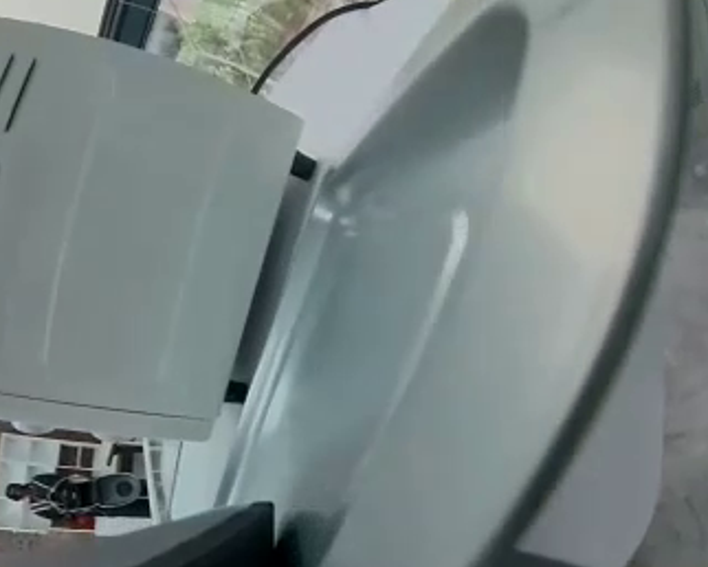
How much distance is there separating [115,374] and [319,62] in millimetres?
319

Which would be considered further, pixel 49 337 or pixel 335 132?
pixel 335 132

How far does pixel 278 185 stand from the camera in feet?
0.735

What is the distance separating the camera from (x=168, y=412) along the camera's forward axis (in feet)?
0.628

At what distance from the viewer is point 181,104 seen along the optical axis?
0.179m

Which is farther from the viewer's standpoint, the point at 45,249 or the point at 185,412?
the point at 185,412

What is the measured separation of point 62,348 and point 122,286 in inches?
2.12

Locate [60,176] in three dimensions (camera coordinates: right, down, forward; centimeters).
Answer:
(-16.0, -6.8, 14.2)

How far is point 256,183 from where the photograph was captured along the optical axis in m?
0.214

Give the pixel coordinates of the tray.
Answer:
(471,271)

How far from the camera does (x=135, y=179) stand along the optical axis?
0.554 feet

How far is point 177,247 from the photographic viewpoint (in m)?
0.188

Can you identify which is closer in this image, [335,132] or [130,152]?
[130,152]

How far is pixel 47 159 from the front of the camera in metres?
0.137

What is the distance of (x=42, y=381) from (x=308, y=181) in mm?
230

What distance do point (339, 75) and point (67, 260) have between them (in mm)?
242

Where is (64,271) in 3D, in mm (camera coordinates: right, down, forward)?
(-163, -14, 148)

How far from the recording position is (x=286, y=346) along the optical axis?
7.93 inches
